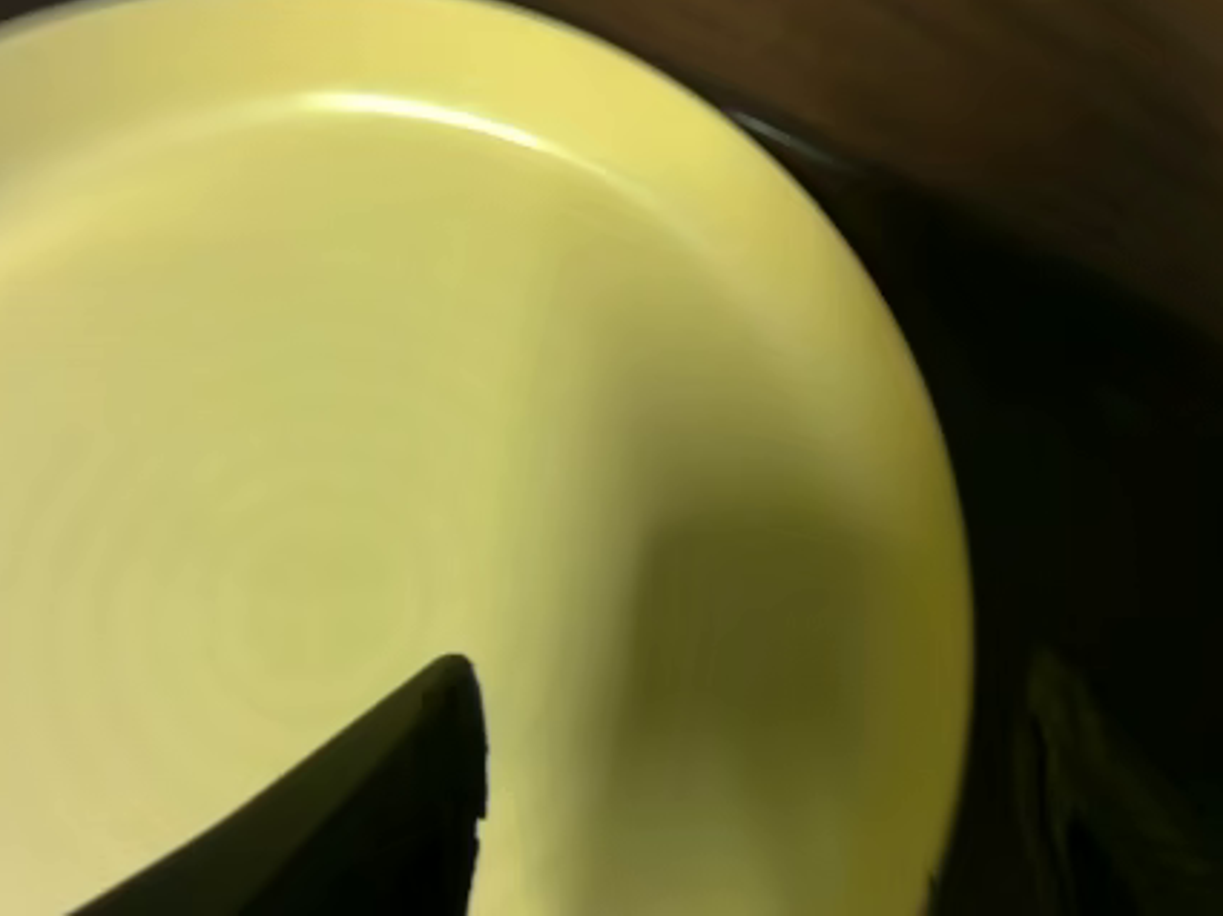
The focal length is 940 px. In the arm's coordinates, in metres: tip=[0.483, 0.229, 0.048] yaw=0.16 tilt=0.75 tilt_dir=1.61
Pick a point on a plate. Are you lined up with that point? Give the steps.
Plate: at (256, 458)
Spot straight below the gripper: (700, 724)
Offset right in the picture ~ -0.069 m
Offset up in the picture ~ 0.038 m
Picture right, in the arm's axes = (cos(yaw), sin(yaw)) = (cos(0.16), sin(0.16)) = (0.987, 0.159)
Picture up, in the arm's axes = (-sin(yaw), cos(yaw)) = (-0.159, 0.987)
Move = offset right * picture right + offset up * picture up = -0.069 * (0.987, 0.159) + 0.038 * (-0.159, 0.987) = (-0.074, 0.027) m
Goal = tip + move = (0.483, 0.229) + (-0.074, 0.027) = (0.409, 0.256) m
Distance to move = sqrt((-0.074)**2 + 0.027**2) = 0.079 m
Lined up (within 0.02 m)? 0.079 >= 0.02, so no
